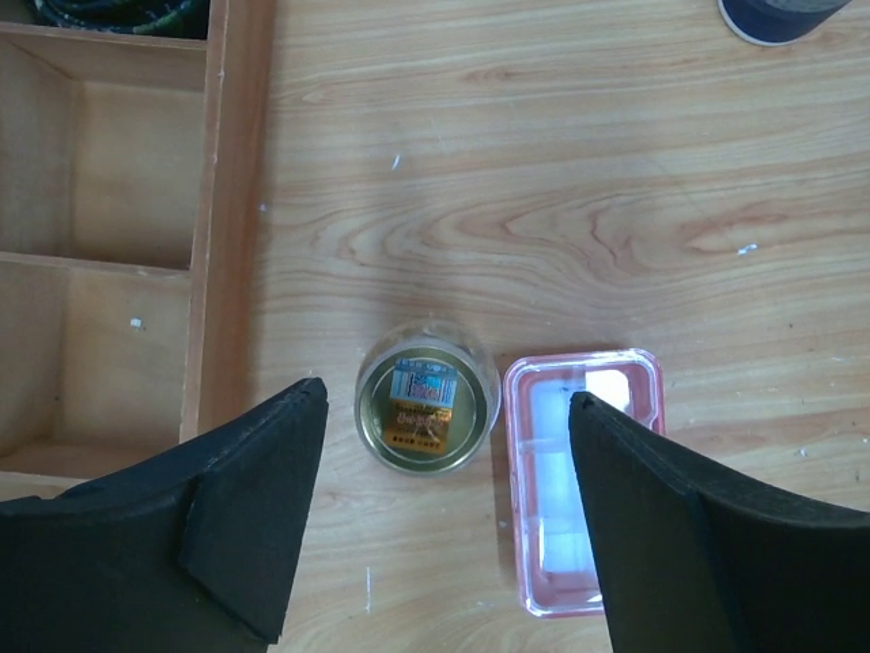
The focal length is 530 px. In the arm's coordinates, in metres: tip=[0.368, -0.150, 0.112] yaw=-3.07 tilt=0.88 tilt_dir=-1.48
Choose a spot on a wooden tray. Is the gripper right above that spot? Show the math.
Wooden tray: at (131, 135)
Spot straight below the gripper: (441, 395)
Offset right in the picture ≈ -0.148 m
Offset up in the picture ≈ 0.107 m
Picture right, in the arm's axes = (cos(yaw), sin(yaw)) = (cos(-3.07), sin(-3.07)) = (-0.997, -0.072)
Picture up, in the arm's axes = (-sin(yaw), cos(yaw)) = (0.072, -0.997)
Move = offset right * picture right + offset up * picture up = -0.148 * (-0.997, -0.072) + 0.107 * (0.072, -0.997) = (0.155, -0.096) m
New position = tip + move = (0.368, -0.150) + (0.155, -0.096) = (0.523, -0.246) m
Length of the move = sqrt(0.155^2 + (-0.096)^2) = 0.182 m
Lined up (within 0.02 m)? 0.182 >= 0.02, so no
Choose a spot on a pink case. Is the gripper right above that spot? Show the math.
Pink case: at (558, 577)
Spot straight below the gripper: (441, 395)
Offset right in the picture ≈ 0.051 m
Offset up in the picture ≈ -0.088 m
Picture right, in the arm's axes = (cos(yaw), sin(yaw)) = (cos(-3.07), sin(-3.07)) = (-0.997, -0.072)
Picture up, in the arm's axes = (-sin(yaw), cos(yaw)) = (0.072, -0.997)
Move = offset right * picture right + offset up * picture up = 0.051 * (-0.997, -0.072) + (-0.088) * (0.072, -0.997) = (-0.057, 0.084) m
New position = tip + move = (0.368, -0.150) + (-0.057, 0.084) = (0.311, -0.066) m
Length of the move = sqrt((-0.057)^2 + 0.084^2) = 0.102 m
Lined up (within 0.02 m)? 0.102 >= 0.02, so no
